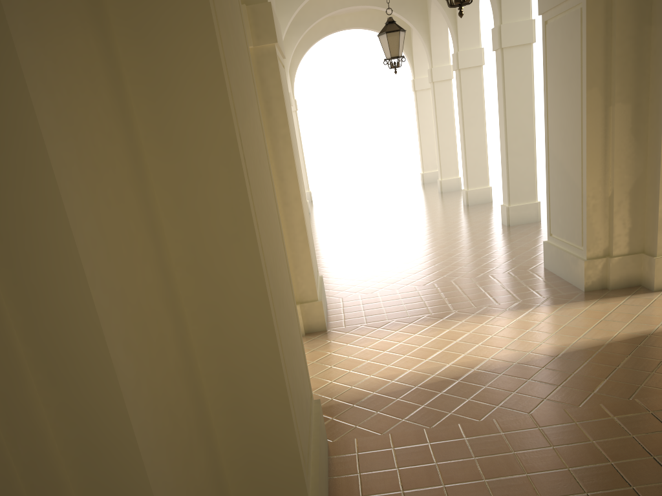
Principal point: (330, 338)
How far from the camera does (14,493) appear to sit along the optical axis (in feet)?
6.25

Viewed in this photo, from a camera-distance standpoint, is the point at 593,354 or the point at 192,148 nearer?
the point at 192,148

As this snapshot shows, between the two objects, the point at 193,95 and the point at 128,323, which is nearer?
the point at 128,323

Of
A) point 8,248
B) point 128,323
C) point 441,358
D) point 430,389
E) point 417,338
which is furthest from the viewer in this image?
point 417,338

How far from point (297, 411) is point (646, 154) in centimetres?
601

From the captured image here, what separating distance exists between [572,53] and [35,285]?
7.30 meters

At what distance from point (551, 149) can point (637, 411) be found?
485cm

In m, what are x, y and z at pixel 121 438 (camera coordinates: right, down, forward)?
(-0.79, 0.38, 2.13)

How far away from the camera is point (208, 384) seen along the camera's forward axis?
3146 millimetres

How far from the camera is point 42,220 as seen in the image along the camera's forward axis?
1853mm

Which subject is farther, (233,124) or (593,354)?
(593,354)

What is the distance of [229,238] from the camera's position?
2873 mm

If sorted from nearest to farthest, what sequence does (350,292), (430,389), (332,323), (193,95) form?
(193,95) → (430,389) → (332,323) → (350,292)

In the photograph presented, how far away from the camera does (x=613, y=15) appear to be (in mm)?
6497

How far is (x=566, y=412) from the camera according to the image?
4776mm

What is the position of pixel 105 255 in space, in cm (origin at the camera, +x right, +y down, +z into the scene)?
(-84, -31, 210)

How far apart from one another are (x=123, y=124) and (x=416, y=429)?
3.40m

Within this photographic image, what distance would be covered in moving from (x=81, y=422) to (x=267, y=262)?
139 centimetres

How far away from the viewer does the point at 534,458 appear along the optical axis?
424cm

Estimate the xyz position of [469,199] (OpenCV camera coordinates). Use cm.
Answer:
(391, -394, 1604)

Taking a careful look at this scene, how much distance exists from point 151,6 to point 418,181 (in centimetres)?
2301

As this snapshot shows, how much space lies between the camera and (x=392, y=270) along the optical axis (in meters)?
10.3

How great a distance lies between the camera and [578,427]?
454 cm
